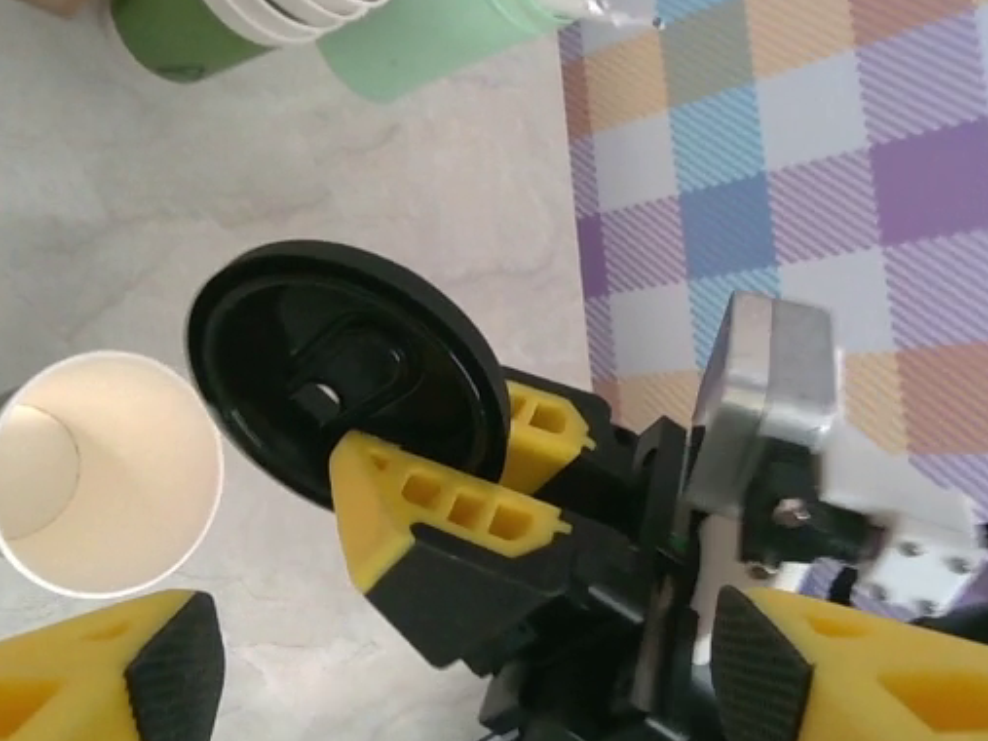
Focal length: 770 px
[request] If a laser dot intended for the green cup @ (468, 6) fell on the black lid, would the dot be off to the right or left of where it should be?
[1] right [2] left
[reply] 2
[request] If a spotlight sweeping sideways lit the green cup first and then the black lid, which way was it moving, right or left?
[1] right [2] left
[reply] 2
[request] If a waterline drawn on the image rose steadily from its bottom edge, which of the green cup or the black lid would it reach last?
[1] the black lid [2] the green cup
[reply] 2
